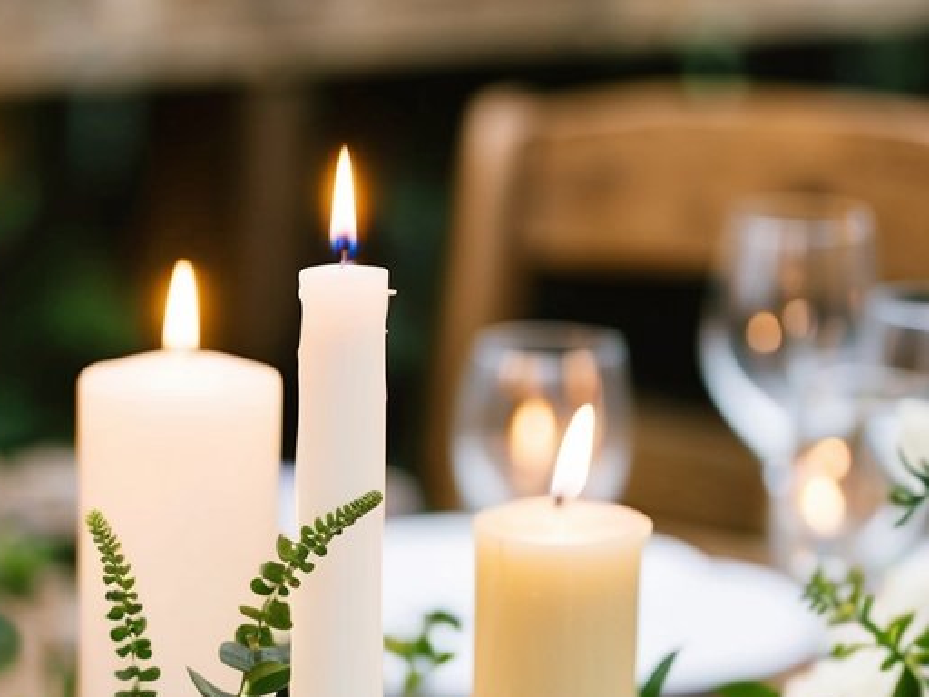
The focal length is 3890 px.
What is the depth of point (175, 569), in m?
1.141
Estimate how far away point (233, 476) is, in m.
1.134
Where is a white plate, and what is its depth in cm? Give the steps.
Location: (666, 610)
Opposite edges: (385, 585), (822, 632)
Apparent size = √((822 − 385)² + (632 − 585)²) = 440 px
True size ≈ 19.1 cm
Depth = focal length × true size ÷ apparent size = 3890 × 19.1 ÷ 440 = 168.9 cm
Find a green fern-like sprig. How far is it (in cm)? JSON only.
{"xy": [129, 636], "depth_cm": 108.1}
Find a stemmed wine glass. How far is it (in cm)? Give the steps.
Location: (784, 313)
Opposite edges: (772, 494), (815, 193)
Apparent size = √((815 − 772)² + (494 − 193)²) = 304 px
True size ≈ 14.6 cm
Depth = focal length × true size ÷ apparent size = 3890 × 14.6 ÷ 304 = 186.8 cm
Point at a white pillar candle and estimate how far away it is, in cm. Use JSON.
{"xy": [345, 576], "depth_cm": 108.7}
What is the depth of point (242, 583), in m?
1.146
